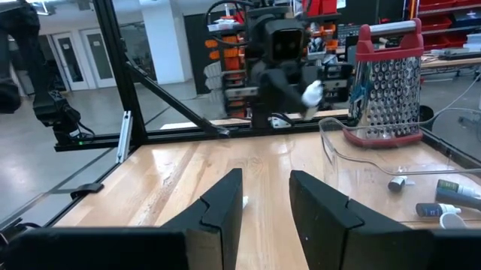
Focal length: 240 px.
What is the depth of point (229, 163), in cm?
55.6
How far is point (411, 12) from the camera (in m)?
3.489
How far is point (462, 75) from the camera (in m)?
3.809
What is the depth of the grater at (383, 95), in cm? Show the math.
Actual span ≈ 25.1 cm
Edge pixels: (382, 145), (385, 24)
Span in the image = √((385 - 382)² + (145 - 24)²) = 121 px
Distance from the camera = focal length × actual span / span in the image = 240 × 25.1 / 121 = 49.8 cm
